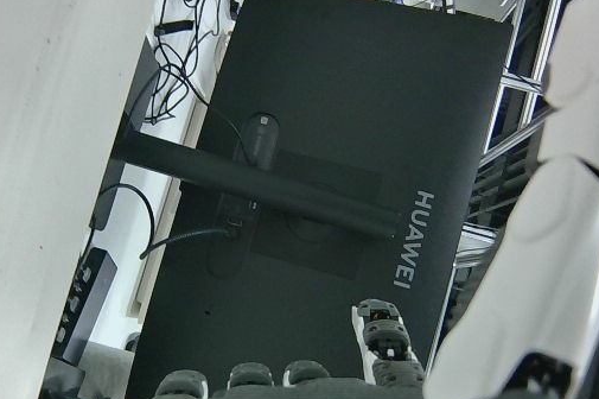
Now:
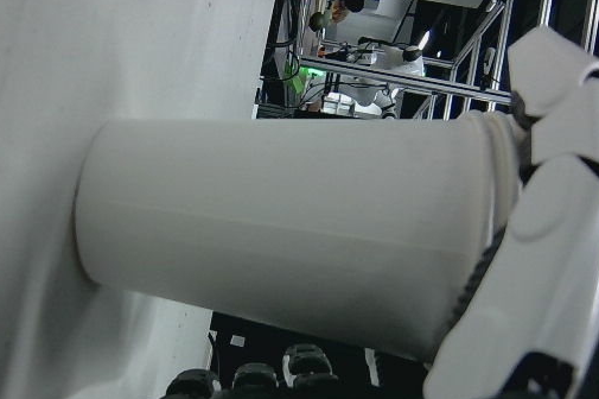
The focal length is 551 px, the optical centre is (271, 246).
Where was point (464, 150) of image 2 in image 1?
out of view
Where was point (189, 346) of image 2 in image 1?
[72, 99]
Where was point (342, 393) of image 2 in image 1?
on the gripper
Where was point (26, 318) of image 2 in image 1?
out of view
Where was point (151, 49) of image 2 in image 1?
out of view
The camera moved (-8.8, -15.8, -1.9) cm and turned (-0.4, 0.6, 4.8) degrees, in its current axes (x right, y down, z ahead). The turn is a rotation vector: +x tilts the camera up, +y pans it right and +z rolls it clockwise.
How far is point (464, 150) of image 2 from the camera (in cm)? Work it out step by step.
Same point in image 1: out of view, so can't triangulate
Depth ≈ 12.5 cm
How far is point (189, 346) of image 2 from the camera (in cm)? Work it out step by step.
Same point in image 1: (72, 99)
Lens distortion: small
Corrected for the turn = (72, 99) rotated by (0.4, -0.6, -4.8) degrees = (53, 112)
Parallax in y = 112 - 346 = -234 px
Pixels from centre = 112 - 246 = -134 px
Depth = (focal length × move down - pixels from centre × move ahead) / parallax = (551 × (-15.8) - (-134) × (-1.9)) / (-234) = (-8705.8 - 254.6) / (-234) = -8960.4 / (-234) = 38.3 cm
